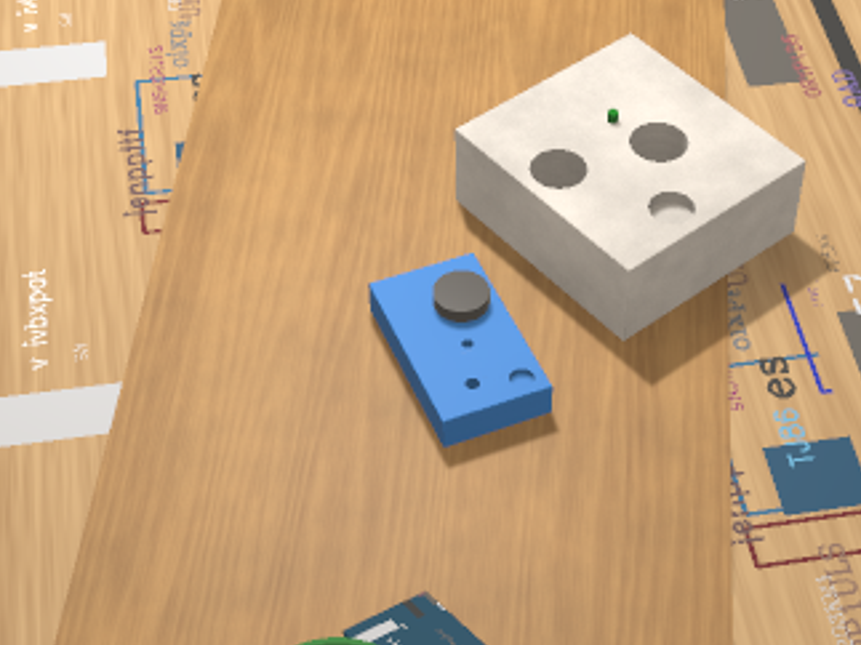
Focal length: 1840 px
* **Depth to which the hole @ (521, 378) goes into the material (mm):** 4
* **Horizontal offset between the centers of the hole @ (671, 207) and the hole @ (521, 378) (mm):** 136
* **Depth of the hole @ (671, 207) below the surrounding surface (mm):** 9
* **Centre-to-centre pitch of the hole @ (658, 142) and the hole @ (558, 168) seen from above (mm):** 67
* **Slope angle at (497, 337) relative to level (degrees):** 0
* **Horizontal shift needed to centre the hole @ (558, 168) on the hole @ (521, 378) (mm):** 137
